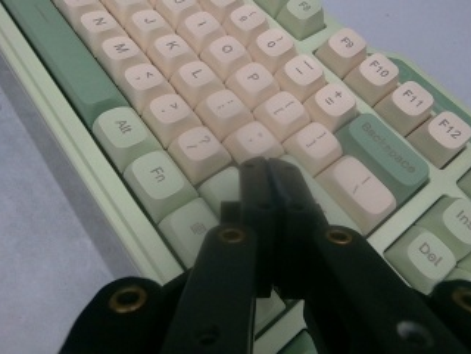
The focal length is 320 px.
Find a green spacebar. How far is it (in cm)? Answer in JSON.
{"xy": [89, 89], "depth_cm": 12.2}
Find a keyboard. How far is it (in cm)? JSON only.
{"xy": [180, 87], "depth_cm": 13.1}
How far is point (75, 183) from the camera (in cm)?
13.2
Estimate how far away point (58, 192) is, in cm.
13.0
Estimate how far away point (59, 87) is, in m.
0.132
